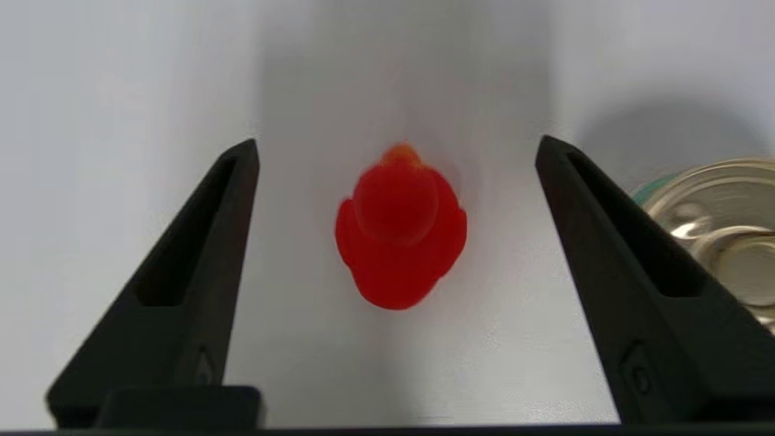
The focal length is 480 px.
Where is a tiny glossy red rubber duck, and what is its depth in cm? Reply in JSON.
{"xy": [400, 232], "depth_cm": 15.3}
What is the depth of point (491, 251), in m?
0.18
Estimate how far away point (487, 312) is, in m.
0.18
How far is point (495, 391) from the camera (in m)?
0.17
